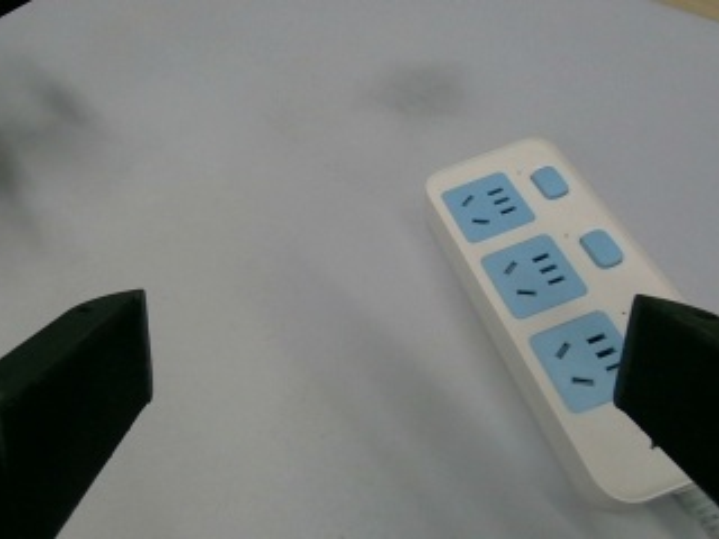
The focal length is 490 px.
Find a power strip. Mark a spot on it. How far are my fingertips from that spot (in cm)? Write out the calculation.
Where the fingertips would meet: pixel (370, 297), depth ≈ 11.2 cm
Power strip: pixel (542, 293), depth ≈ 20.7 cm
Forward = object depth - fingertip depth = 20.7 - 11.2 = 9.5 cm
Right of the fingertips ≈ 8.1 cm
Down from the fingertips ≈ 0.4 cm
Distance = sqrt(forward^2 + right^2 + down^2) = sqrt(9.5^2 + 8.1^2 + 0.4^2) = 12.5 cm
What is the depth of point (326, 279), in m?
0.264
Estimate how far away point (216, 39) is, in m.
0.401
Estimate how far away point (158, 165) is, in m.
0.337
